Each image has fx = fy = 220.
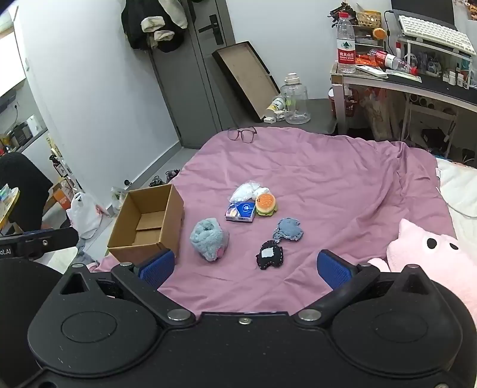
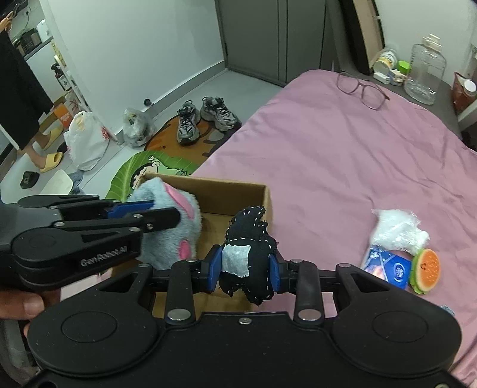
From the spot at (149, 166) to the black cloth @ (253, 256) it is 1015mm.
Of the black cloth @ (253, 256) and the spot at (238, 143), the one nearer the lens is the black cloth @ (253, 256).
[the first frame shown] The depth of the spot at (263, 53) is 1111mm.
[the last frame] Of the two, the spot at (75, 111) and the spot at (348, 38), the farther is the spot at (75, 111).
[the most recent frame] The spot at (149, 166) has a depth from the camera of 1009mm.
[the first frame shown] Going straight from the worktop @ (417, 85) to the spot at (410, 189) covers 382mm.
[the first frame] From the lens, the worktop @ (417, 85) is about 512mm away.
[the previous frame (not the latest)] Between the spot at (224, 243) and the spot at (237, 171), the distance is 297mm.
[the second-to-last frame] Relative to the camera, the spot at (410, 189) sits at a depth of 494mm.
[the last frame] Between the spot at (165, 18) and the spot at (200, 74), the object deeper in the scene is the spot at (200, 74).
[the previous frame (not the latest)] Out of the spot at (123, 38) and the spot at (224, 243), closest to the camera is the spot at (224, 243).
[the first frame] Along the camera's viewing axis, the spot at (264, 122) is 1038mm out.
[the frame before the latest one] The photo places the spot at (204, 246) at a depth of 470mm.
